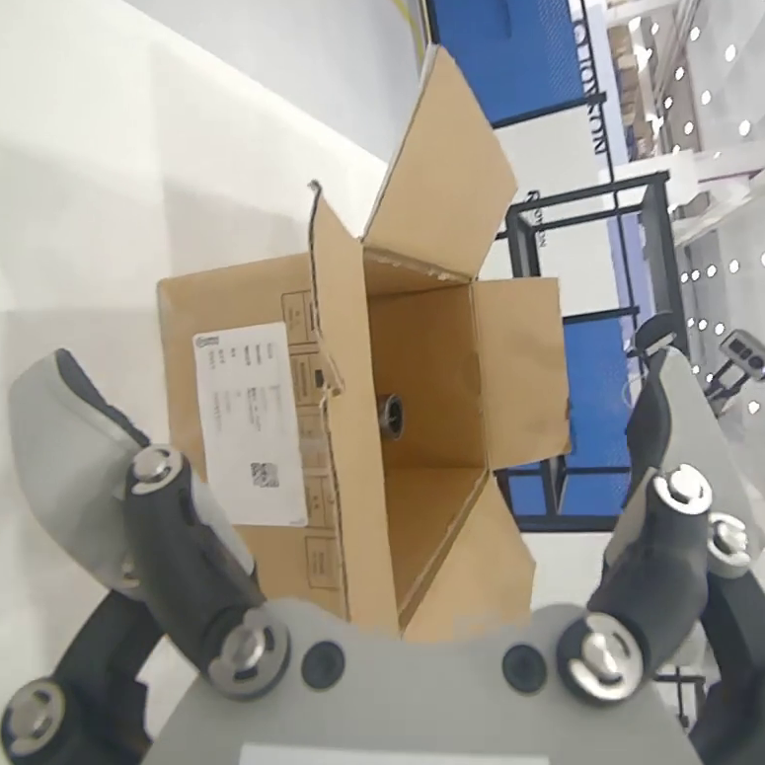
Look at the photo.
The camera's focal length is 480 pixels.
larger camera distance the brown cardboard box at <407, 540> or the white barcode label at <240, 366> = the brown cardboard box
